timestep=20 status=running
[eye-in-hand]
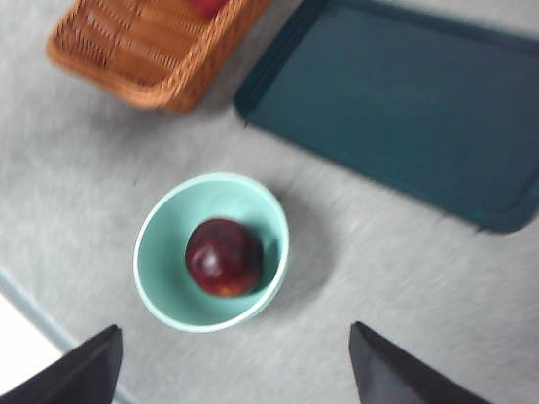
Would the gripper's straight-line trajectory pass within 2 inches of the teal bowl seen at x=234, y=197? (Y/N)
Y
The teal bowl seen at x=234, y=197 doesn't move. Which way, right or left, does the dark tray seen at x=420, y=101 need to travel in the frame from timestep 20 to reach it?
left
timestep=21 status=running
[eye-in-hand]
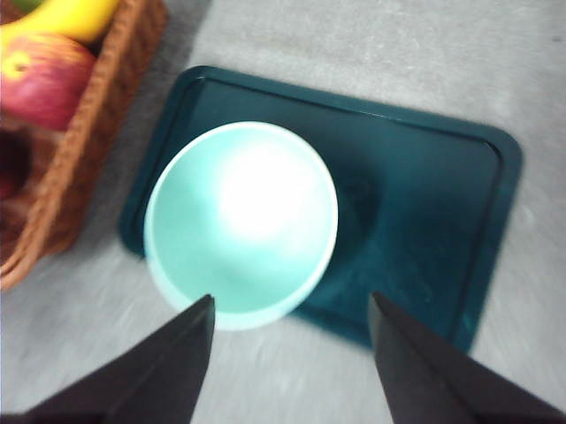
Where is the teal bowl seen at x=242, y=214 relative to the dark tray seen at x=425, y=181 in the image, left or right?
left
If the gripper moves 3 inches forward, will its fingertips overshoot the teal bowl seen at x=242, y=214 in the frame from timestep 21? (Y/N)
N
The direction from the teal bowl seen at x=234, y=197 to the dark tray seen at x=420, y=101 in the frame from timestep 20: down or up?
up
